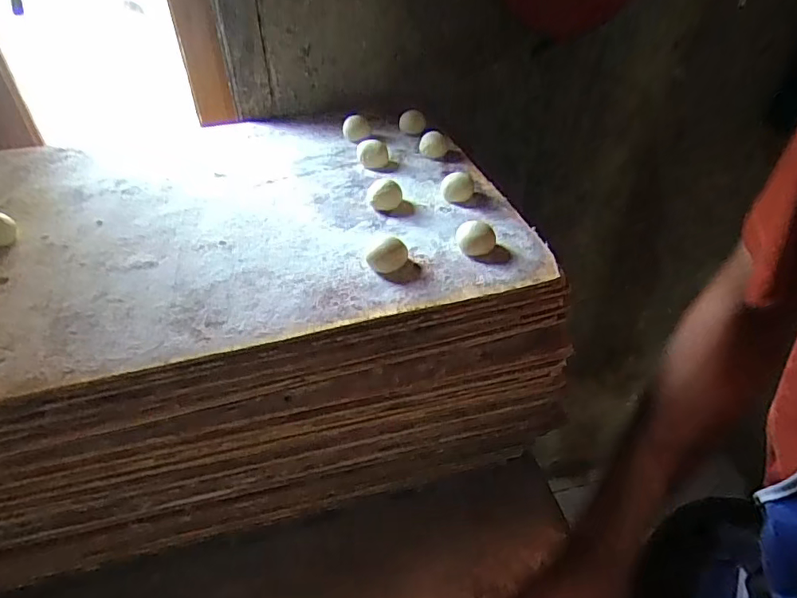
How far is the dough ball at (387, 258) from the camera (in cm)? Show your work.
Edges: (371, 269), (404, 243)
Physical size ≈ 3.5 cm
Apparent size = √((404 − 371)² + (269 − 243)²) = 42 px
Focal length ≈ 520 px
Distance = focal length × physical size ÷ apparent size = 520 × 3.5 ÷ 42 = 43.3 cm
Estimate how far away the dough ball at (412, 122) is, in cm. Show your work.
Edges: (398, 122), (426, 122)
Physical size ≈ 3.5 cm
Apparent size = 426 − 398 = 28 px
Distance = focal length × physical size ÷ apparent size = 520 × 3.5 ÷ 28 = 65.0 cm
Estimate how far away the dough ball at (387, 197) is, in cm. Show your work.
Edges: (367, 195), (402, 195)
Physical size ≈ 3.5 cm
Apparent size = 402 − 367 = 35 px
Distance = focal length × physical size ÷ apparent size = 520 × 3.5 ÷ 35 = 52.0 cm
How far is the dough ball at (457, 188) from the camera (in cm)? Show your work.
Edges: (440, 188), (474, 188)
Physical size ≈ 3.4 cm
Apparent size = 474 − 440 = 34 px
Distance = focal length × physical size ÷ apparent size = 520 × 3.4 ÷ 34 = 52.0 cm
